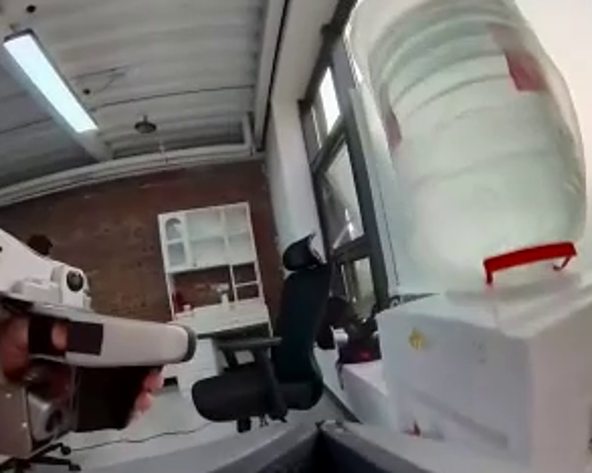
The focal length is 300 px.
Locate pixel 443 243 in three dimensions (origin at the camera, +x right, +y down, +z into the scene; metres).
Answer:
(0.179, 0.006, 0.349)

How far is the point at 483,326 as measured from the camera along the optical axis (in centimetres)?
23.3

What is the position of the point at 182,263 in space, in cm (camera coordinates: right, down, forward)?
(-122.1, 27.8, 321.3)

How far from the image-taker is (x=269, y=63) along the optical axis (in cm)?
237.5

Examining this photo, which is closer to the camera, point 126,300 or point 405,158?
point 405,158

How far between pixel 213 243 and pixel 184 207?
60.8cm

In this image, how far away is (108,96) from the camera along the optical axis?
2.554 meters

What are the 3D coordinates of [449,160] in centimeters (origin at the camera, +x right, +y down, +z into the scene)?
(17.3, -9.0, 32.4)

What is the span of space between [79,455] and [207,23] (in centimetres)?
319.7

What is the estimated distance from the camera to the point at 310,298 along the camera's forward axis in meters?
1.471

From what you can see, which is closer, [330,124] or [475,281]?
[475,281]

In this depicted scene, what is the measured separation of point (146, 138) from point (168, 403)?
9.553 ft

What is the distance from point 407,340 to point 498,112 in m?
0.295

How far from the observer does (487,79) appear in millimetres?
293

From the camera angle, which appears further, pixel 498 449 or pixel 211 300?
pixel 211 300

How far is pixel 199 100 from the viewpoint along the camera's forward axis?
9.792 feet

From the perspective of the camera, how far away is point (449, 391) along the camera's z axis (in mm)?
279

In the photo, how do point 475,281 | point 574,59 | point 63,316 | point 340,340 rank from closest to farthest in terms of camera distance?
point 63,316, point 475,281, point 574,59, point 340,340

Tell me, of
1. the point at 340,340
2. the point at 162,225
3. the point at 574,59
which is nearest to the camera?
the point at 574,59

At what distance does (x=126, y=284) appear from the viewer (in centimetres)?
331.0

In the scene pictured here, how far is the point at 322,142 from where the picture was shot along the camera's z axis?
2593 millimetres

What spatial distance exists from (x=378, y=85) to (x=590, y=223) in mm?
654

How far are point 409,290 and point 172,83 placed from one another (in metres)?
2.667
